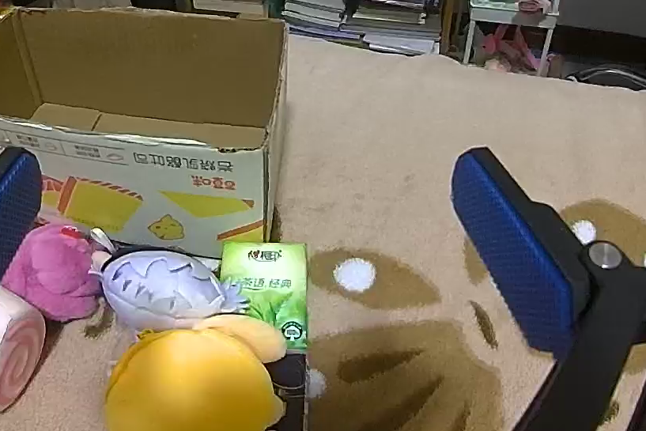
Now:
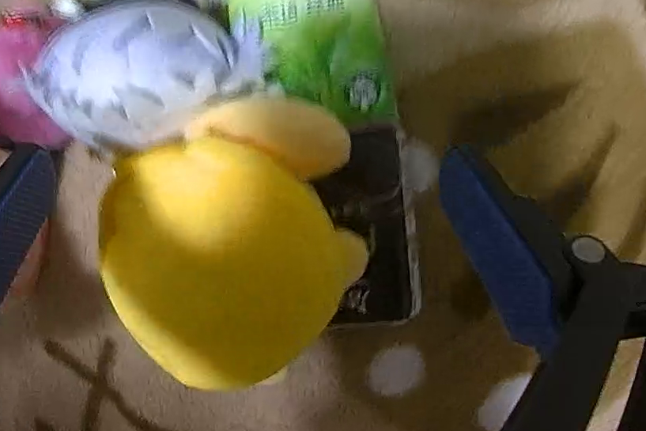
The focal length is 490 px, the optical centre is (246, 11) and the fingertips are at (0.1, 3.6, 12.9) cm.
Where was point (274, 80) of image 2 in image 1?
[248, 313]
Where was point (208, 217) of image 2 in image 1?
[202, 367]
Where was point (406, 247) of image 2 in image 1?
[302, 419]
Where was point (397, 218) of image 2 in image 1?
[300, 400]
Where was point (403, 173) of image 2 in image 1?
[306, 380]
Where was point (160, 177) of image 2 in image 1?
[179, 342]
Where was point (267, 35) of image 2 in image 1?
[243, 292]
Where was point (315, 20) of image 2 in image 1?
[272, 290]
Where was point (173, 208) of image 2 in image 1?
[181, 359]
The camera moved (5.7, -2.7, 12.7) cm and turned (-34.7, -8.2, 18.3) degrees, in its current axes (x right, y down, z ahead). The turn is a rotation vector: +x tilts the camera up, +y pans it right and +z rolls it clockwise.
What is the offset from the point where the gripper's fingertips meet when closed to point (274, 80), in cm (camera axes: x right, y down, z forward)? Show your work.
Same point in image 1: (248, 313)
Lens distortion: too large to triangulate
Estimated depth ≈ 16.4 cm
Right of the camera = (x - centre x) * depth / focal length = (274 - 246) * 16.4 / 490 = 0.9 cm
Down from the camera = (y - centre y) * depth / focal length = (80 - 11) * 16.4 / 490 = 2.3 cm
From the fingertips = (right, down, depth) - fingertips = (0.9, 2.3, 16.4) - (0.1, 3.6, 12.9) = (0.8, -1.3, 3.5) cm
Between the fingers? no
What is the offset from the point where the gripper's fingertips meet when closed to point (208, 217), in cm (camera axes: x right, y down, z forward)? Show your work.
Same point in image 1: (202, 367)
Lens distortion: too large to triangulate
Estimated depth ≈ 11.8 cm
Right of the camera ≈ -1.0 cm
Down from the camera ≈ 5.3 cm
From the fingertips = (right, down, depth) - fingertips = (-1.0, 5.3, 11.8) - (0.1, 3.6, 12.9) = (-1.1, 1.7, -1.1) cm
Between the fingers? maybe
